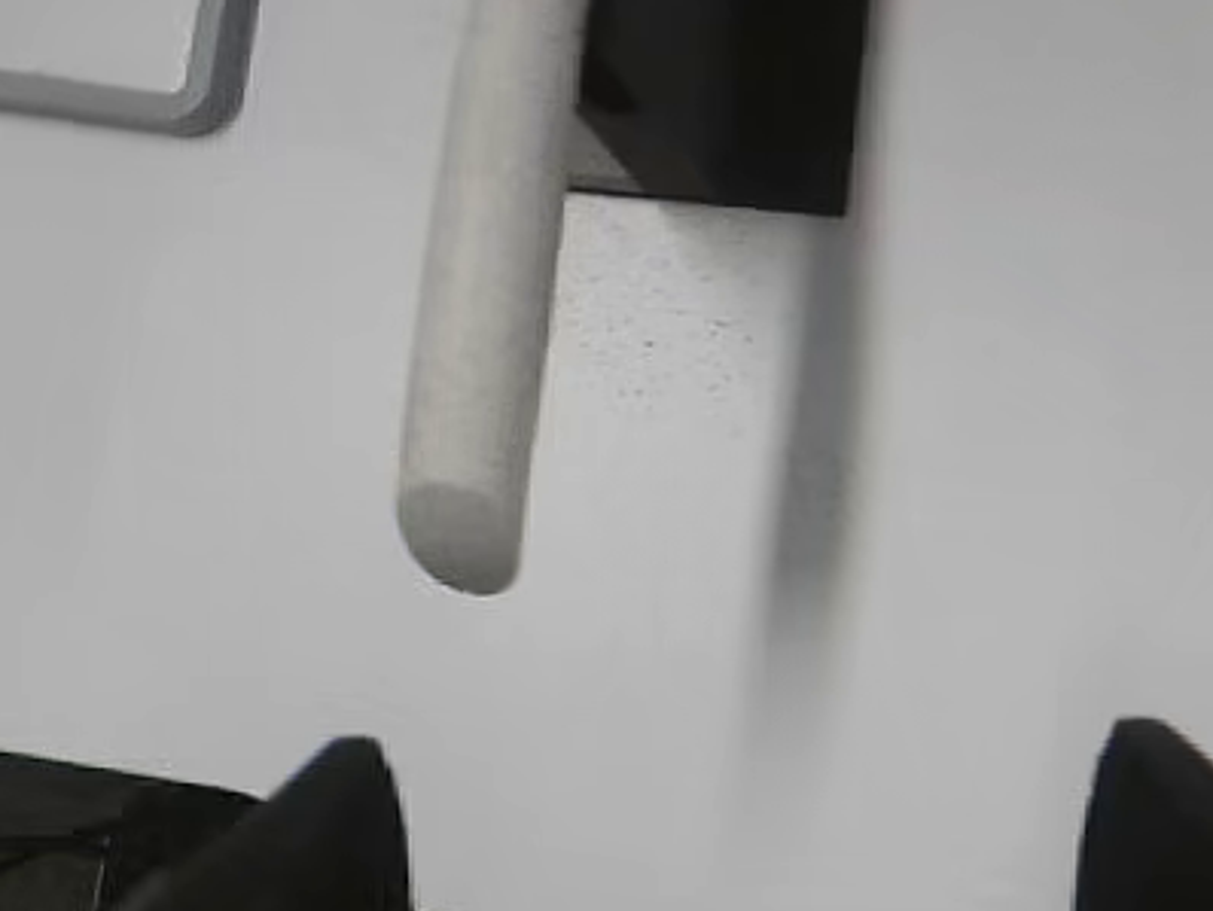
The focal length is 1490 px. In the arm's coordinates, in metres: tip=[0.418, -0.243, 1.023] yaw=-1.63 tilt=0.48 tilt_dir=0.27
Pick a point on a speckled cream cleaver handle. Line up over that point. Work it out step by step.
Speckled cream cleaver handle: pixel (516, 86)
Spot straight below the gripper: (899, 668)
Offset right in the image: about -0.048 m
Offset up in the image: about 0.095 m
Image right, in the arm's axes = (cos(yaw), sin(yaw)) = (cos(-1.63), sin(-1.63)) = (-0.059, -0.998)
Image up, in the arm's axes = (-sin(yaw), cos(yaw)) = (0.998, -0.059)
Move = offset right * image right + offset up * image up = -0.048 * (-0.059, -0.998) + 0.095 * (0.998, -0.059) = (0.098, 0.042) m
Target = tip + move = (0.418, -0.243) + (0.098, 0.042) = (0.516, -0.201) m
Distance to move = sqrt(0.098^2 + 0.042^2) = 0.107 m
Lined up before moving (within 0.02 m)? 0.107 >= 0.02, so no
